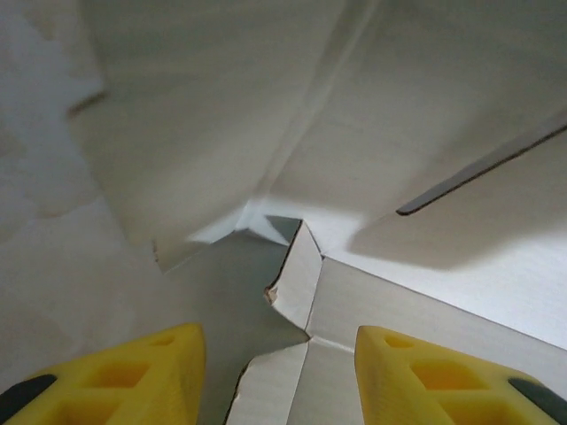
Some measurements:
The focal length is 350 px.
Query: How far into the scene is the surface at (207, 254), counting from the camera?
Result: 11.2 centimetres
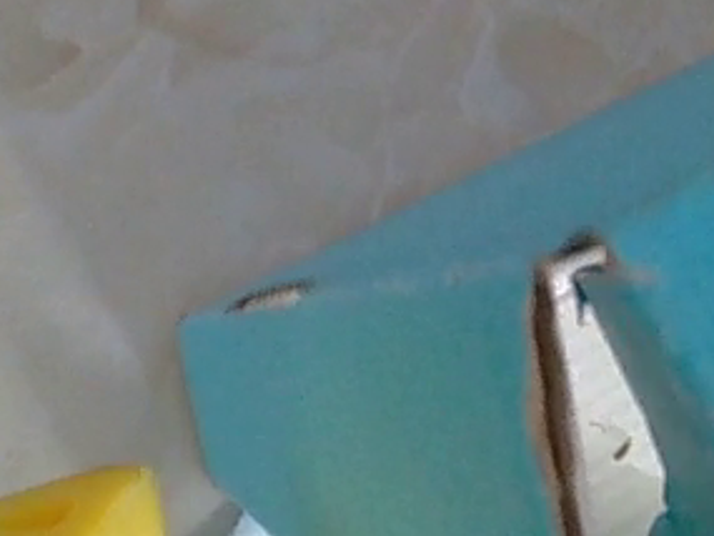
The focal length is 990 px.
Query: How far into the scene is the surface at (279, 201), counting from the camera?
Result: 17.9 centimetres
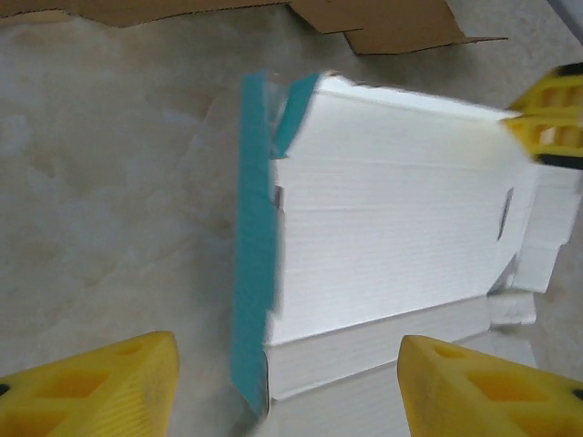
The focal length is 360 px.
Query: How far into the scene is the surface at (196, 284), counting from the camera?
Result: 20.8 centimetres
